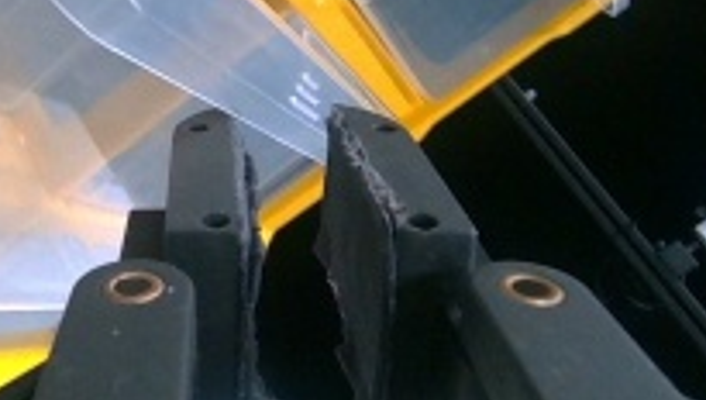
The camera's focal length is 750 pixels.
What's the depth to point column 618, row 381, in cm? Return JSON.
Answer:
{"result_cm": 6.5}
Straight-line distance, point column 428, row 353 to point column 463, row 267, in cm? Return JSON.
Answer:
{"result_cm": 1.0}
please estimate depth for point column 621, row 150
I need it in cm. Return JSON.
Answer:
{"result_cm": 135.8}
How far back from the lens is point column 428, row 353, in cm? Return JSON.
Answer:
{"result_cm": 8.5}
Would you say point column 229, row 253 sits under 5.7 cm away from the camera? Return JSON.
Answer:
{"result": false}
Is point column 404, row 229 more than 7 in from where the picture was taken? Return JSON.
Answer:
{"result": false}
